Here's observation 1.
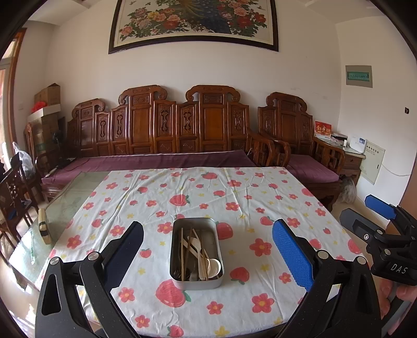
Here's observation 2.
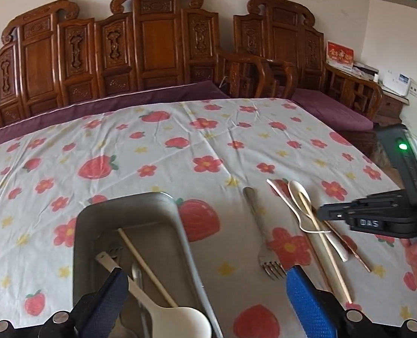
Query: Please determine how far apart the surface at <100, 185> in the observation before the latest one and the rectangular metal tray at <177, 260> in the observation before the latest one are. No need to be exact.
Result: Somewhere around 2 ft.
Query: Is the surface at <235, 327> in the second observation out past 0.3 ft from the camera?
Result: yes
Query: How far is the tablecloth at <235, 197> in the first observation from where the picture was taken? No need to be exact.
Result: It's about 2 ft away.
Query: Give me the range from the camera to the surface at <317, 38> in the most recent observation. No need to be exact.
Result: The surface at <317, 38> in the most recent observation sits about 4 ft away.
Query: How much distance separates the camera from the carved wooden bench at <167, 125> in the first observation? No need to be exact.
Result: Roughly 5 ft from the viewpoint.
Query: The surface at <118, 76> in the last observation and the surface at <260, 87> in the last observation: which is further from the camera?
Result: Farther: the surface at <118, 76> in the last observation
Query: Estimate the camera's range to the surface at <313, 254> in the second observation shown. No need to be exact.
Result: The camera is 1 ft from the surface at <313, 254> in the second observation shown.
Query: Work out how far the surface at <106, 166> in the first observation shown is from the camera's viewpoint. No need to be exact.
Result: It's 4 ft away.
